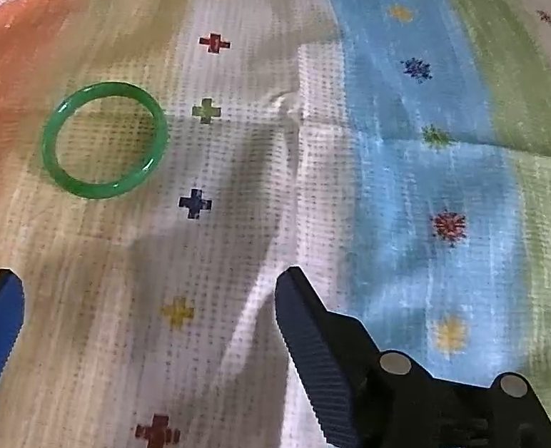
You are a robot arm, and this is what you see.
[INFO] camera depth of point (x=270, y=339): 0.200 metres.
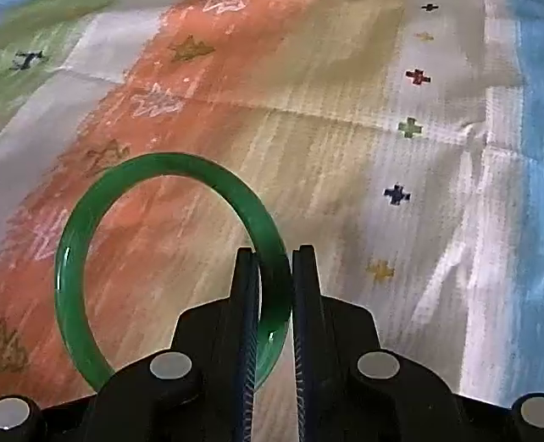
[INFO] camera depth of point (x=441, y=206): 0.316 metres.
